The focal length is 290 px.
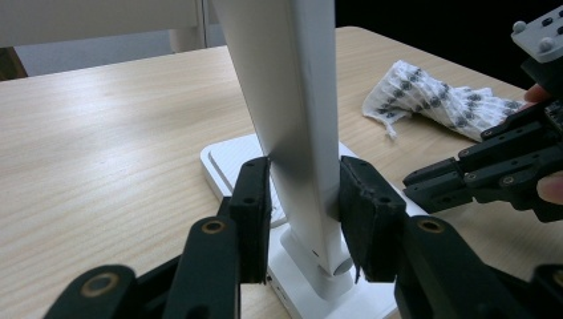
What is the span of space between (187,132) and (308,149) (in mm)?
227

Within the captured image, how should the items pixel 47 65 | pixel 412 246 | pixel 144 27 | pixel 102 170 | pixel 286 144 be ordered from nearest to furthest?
pixel 412 246 < pixel 286 144 < pixel 102 170 < pixel 144 27 < pixel 47 65

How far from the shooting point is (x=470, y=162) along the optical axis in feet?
0.666

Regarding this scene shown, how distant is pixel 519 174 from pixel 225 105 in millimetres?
265

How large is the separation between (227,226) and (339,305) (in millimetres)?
109

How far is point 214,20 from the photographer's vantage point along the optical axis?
1.593 metres

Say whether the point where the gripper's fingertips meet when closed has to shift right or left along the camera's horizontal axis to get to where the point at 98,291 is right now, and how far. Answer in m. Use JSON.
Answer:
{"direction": "left", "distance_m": 0.043}

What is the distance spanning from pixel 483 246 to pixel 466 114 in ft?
0.493

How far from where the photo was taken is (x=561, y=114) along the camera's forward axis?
168mm

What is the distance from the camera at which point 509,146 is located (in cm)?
18.8

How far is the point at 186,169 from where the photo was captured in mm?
241

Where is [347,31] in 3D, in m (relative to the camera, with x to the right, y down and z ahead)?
(0.133, -0.260, 0.580)

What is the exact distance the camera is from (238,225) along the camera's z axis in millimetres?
74

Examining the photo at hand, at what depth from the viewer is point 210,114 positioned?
1.007 feet

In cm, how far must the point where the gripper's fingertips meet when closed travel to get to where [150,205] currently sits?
14.5

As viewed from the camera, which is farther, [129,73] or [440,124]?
[129,73]

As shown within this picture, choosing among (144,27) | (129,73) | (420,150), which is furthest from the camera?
(144,27)

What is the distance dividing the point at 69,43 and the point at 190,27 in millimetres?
1052

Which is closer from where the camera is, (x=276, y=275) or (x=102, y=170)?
(x=276, y=275)

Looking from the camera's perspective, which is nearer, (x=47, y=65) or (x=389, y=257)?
(x=389, y=257)

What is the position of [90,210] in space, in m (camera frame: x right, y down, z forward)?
(-0.135, 0.036, 0.202)

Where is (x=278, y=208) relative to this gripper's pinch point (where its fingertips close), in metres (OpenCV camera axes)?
(-0.012, 0.024, 0.077)

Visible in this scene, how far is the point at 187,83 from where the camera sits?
14.11 inches

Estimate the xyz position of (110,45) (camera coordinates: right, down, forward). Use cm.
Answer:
(-124.8, -83.4, 209.2)

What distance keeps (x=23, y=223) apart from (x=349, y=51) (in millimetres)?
475

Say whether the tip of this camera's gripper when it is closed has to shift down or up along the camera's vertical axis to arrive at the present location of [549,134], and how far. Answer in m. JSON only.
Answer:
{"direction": "up", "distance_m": 0.023}

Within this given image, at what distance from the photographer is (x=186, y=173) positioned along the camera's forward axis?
0.238m
